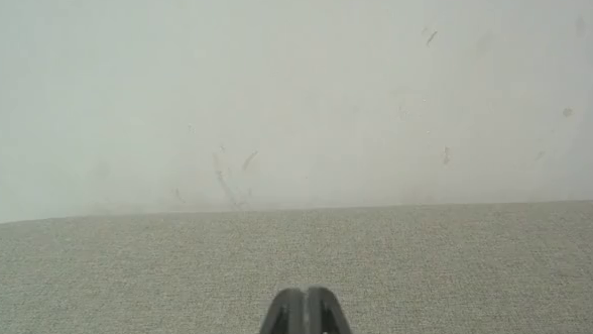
[INFO] the spot at pixel (196,153) z-depth: 602 millimeters.
[INFO] the spot at pixel (404,296) z-depth: 322 millimeters.
[INFO] dist the spot at pixel (196,153) to the spot at pixel (384,144): 221 millimeters.
[INFO] the spot at pixel (373,318) to the spot at pixel (426,54) dist: 317 millimeters.
[INFO] farther from lens, the spot at pixel (373,318) or the spot at pixel (426,54): The spot at pixel (426,54).
[INFO] lens-to-spot at pixel (288,141) distance: 584 millimeters.
